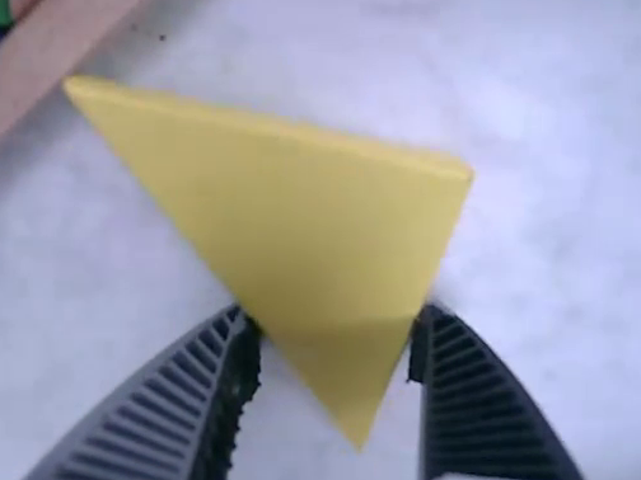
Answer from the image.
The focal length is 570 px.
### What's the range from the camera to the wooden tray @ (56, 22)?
Approx. 9.3 centimeters

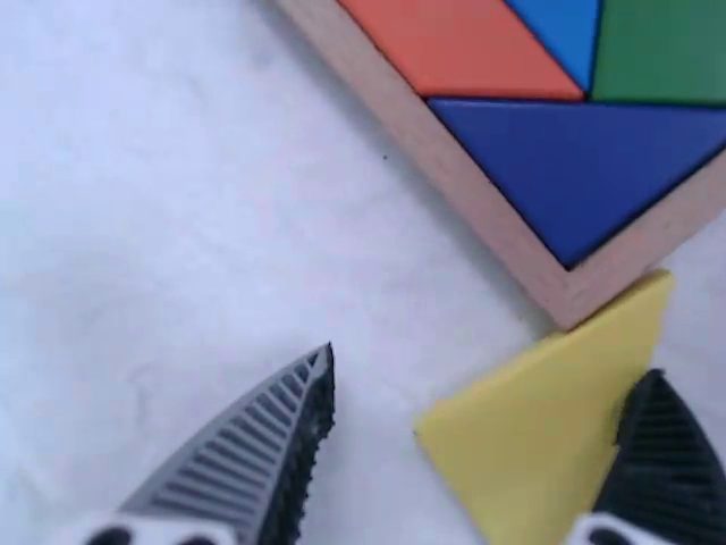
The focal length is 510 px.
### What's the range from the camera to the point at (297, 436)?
Approx. 9.8 centimeters

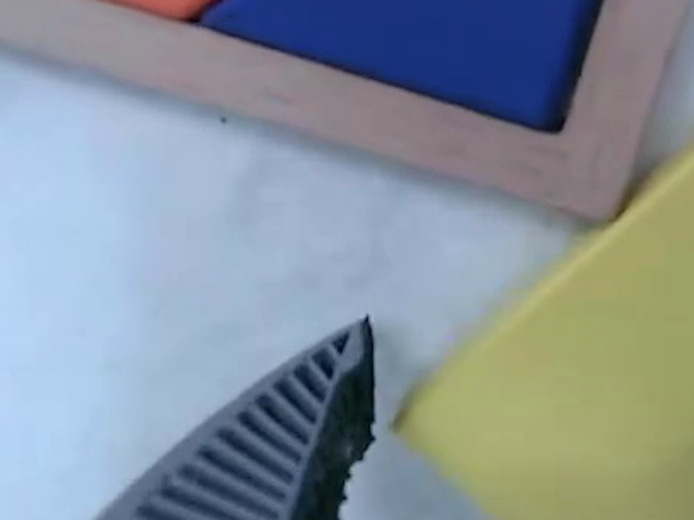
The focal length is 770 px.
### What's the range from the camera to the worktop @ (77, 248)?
Approx. 13.6 centimeters

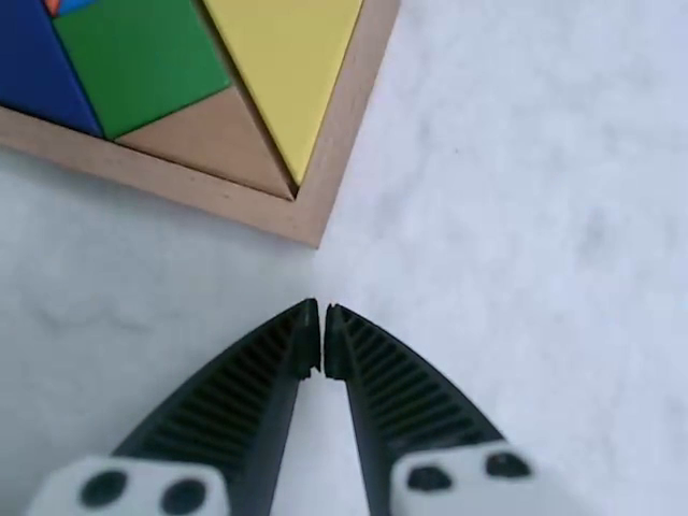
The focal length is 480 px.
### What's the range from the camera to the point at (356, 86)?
Approx. 14.0 centimeters

